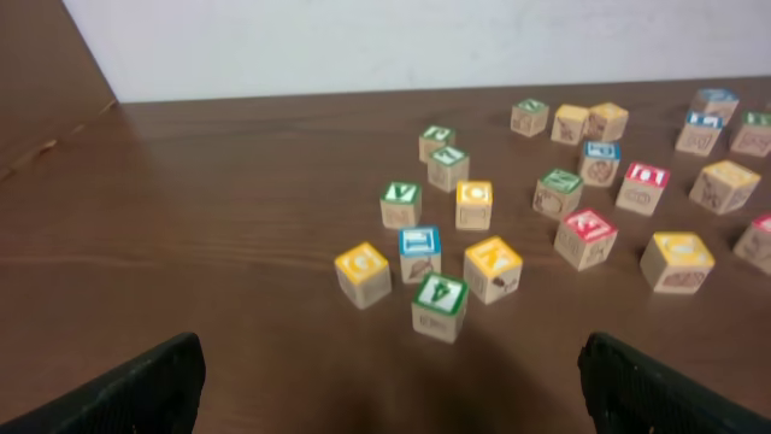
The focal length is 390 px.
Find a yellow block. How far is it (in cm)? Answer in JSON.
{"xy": [359, 263], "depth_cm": 28.3}
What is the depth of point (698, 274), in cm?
26.1
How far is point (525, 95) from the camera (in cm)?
53.2
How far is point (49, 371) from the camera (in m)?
0.271
